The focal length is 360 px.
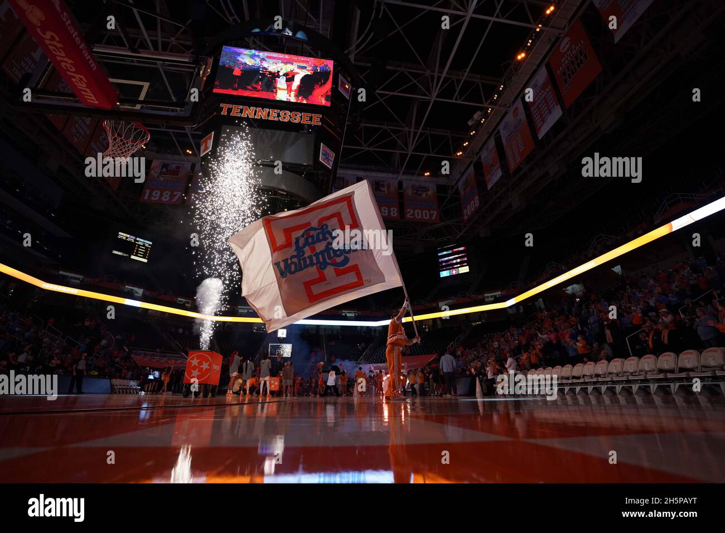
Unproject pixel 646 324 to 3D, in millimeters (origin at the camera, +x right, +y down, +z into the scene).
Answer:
(7561, 1539, 9508)

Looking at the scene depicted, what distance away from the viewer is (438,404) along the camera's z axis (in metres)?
6.16

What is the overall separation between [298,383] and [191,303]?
40.4 ft

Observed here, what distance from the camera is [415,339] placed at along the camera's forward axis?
6.24 metres

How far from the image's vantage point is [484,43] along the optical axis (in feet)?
49.8

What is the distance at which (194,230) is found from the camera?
27.8m

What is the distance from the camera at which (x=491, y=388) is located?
44.4 ft

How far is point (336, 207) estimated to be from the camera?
4.61 metres

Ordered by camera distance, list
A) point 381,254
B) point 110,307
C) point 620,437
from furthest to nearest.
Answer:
1. point 110,307
2. point 381,254
3. point 620,437

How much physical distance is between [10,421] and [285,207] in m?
10.6

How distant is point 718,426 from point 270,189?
402 inches

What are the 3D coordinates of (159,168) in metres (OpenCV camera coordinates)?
(-9.98, -4.80, 17.50)

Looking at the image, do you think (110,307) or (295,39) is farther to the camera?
(110,307)

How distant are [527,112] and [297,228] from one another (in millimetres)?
13069

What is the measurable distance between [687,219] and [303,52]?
16117 mm

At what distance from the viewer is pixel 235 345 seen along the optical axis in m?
28.0

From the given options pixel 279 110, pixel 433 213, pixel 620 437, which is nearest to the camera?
pixel 620 437

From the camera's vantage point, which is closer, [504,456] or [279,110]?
[504,456]

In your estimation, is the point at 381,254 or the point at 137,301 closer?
the point at 381,254

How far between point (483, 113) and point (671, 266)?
10.9 m

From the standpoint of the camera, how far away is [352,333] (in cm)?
3062

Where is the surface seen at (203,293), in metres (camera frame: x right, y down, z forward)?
(-12.86, 2.19, 28.91)

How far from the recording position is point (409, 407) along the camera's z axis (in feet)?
16.7
